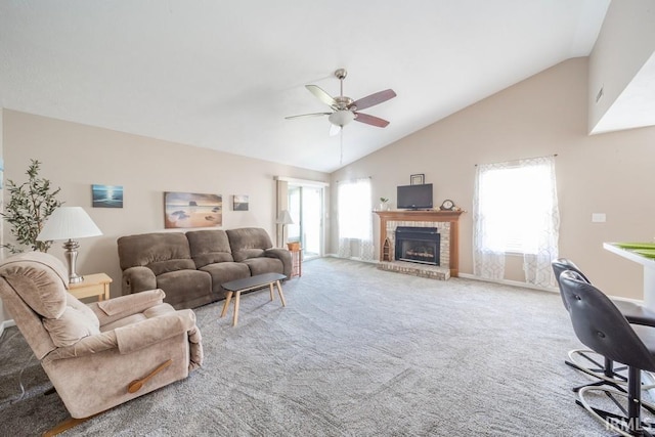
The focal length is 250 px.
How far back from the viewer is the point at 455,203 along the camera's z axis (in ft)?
16.4

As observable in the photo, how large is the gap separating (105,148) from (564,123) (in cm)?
687

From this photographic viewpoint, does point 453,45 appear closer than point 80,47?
No

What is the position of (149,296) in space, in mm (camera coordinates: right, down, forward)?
(-1652, 723, 2291)

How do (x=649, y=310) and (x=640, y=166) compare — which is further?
(x=640, y=166)

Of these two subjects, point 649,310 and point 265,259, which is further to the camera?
point 265,259

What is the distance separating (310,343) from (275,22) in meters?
3.18

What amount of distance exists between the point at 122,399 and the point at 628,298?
6.04 metres

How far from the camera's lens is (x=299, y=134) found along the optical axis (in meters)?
4.66

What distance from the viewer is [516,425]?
153cm

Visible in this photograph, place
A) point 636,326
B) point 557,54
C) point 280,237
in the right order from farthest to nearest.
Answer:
point 280,237
point 557,54
point 636,326

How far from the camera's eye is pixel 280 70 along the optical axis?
297 cm

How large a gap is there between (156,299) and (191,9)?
259 cm

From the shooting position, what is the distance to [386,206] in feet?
19.7

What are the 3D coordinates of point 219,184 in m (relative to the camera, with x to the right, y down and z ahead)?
(-2.06, -0.64, 4.70)

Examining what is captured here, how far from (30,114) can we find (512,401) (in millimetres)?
5468

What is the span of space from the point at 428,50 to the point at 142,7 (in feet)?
9.99

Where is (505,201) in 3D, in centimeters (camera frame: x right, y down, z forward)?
(319, -31, 443)

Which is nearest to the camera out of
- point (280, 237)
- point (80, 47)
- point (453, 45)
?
point (80, 47)

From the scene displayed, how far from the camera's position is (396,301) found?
3.66m

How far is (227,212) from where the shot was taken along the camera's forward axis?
485 centimetres

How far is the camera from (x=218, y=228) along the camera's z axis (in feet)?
15.4

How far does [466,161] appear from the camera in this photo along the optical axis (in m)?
4.88
